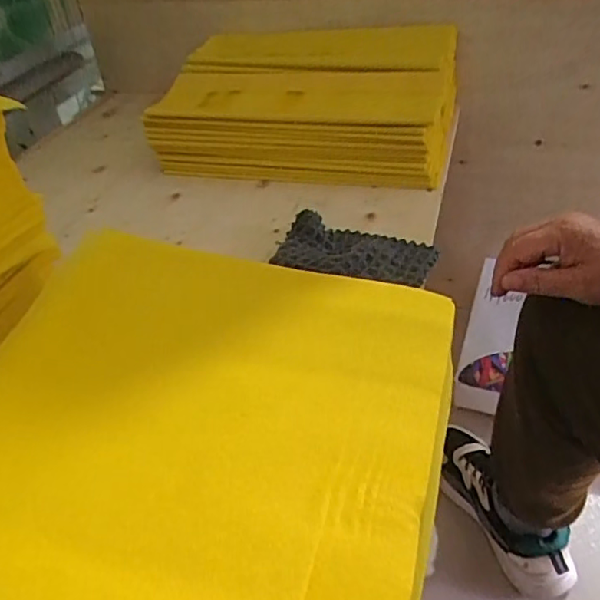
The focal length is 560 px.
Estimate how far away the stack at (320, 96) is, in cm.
76.8
